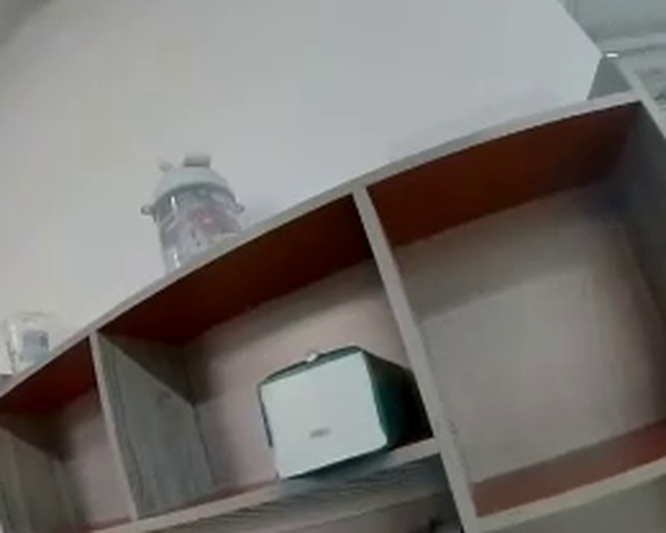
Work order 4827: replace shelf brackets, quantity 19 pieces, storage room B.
[request] From the camera, how far is the point at (193, 239), in centimetres?
[reply] 41
[request] the depth at the point at (372, 239), in centimetres?
[reply] 31
[request] what is distance of the point at (339, 237) to the camera
Use centimetres.
[reply] 38
[request] i need the depth for the spot at pixel (341, 411)
Use centimetres.
[reply] 24
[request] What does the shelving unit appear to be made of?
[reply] Wood or wood-effect board
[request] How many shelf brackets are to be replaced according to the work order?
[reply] The work order specifies 19 pieces.
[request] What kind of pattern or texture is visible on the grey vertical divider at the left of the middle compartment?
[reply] Wood grain
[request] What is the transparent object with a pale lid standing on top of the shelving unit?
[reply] A drink bottle
